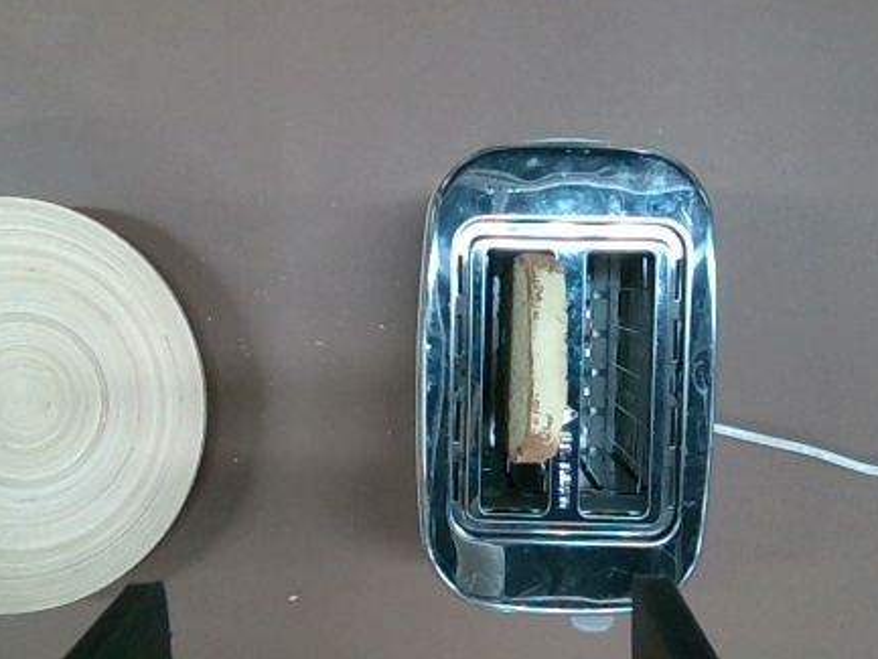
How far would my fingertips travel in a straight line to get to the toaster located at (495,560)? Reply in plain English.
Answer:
Approximately 26.6 cm.
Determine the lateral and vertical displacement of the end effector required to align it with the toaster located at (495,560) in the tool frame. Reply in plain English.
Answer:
You'd move 3.6 cm right and 10.4 cm down.
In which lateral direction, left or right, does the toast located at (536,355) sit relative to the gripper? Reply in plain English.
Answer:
My answer: right.
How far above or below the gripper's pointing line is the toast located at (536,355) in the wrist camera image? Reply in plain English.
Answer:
The toast located at (536,355) is 0.8 cm up.
